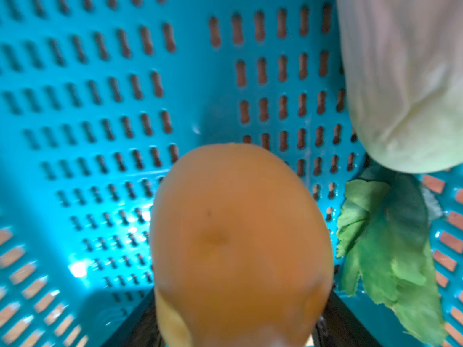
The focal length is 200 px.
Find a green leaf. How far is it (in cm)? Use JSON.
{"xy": [394, 240], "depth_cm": 9.0}
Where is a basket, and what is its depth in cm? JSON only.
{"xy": [86, 92], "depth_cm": 8.6}
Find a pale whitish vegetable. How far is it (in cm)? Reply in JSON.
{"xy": [424, 86], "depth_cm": 5.2}
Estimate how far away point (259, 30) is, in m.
0.082
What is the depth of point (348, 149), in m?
0.103
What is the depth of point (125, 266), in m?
0.128
